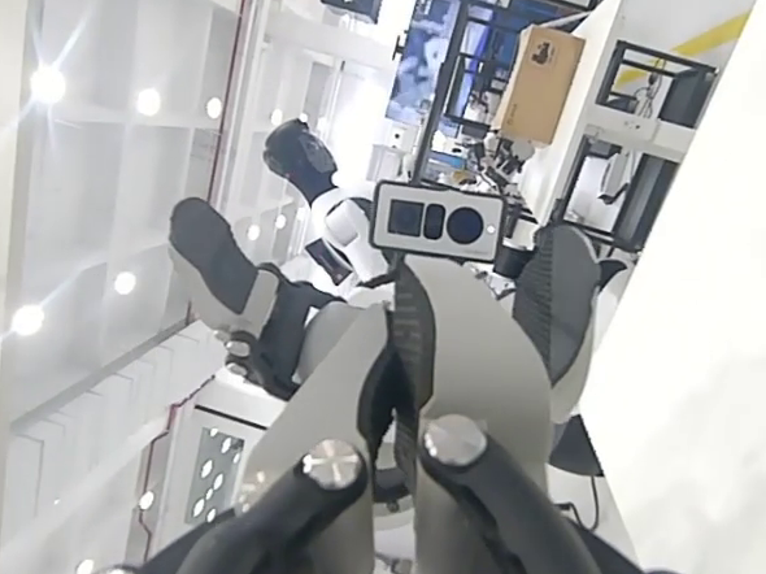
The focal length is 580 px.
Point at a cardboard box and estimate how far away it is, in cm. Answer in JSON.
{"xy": [549, 57], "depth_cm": 168.6}
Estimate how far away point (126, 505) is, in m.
4.939
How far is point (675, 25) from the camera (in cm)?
311.9
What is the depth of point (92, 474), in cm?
444.4
